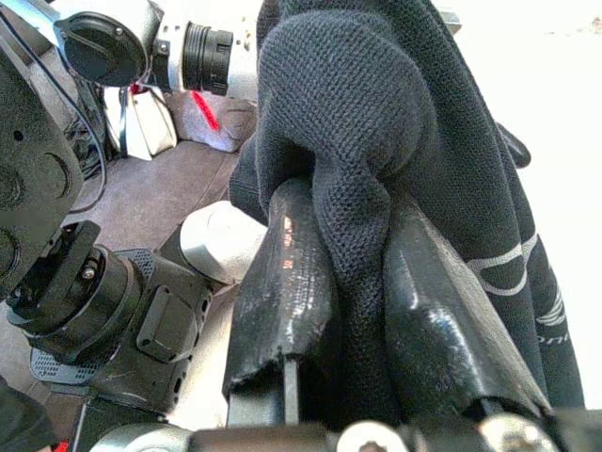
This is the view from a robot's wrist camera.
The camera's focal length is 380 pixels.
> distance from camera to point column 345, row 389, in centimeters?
6.3 centimeters
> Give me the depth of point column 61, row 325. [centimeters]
22.1 centimeters
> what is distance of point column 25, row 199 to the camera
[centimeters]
16.4 centimeters
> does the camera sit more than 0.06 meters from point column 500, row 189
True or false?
true
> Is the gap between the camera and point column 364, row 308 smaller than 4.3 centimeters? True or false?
false
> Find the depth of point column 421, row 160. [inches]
3.5 inches
